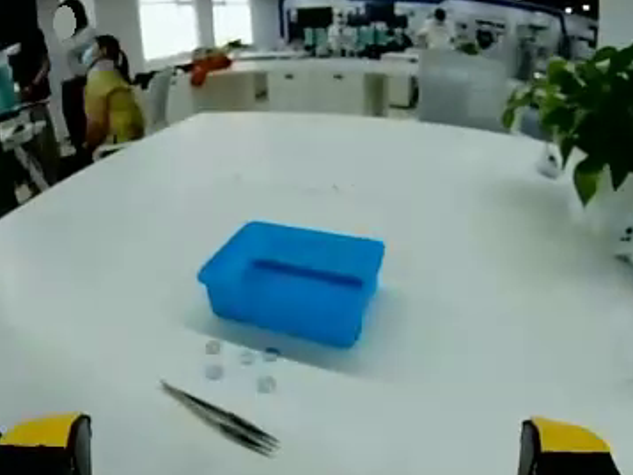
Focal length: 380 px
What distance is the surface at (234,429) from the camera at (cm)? The surface at (234,429) lies at roughly 26.8 cm from the camera.
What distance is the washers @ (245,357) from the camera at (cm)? The washers @ (245,357) lies at roughly 33.6 cm from the camera.
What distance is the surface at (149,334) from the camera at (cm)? The surface at (149,334) lies at roughly 35.7 cm from the camera.
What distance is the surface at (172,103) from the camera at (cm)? The surface at (172,103) lies at roughly 302.2 cm from the camera.
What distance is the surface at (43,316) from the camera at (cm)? The surface at (43,316) lies at roughly 36.8 cm from the camera.
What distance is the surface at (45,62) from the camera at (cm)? The surface at (45,62) lies at roughly 188.8 cm from the camera.
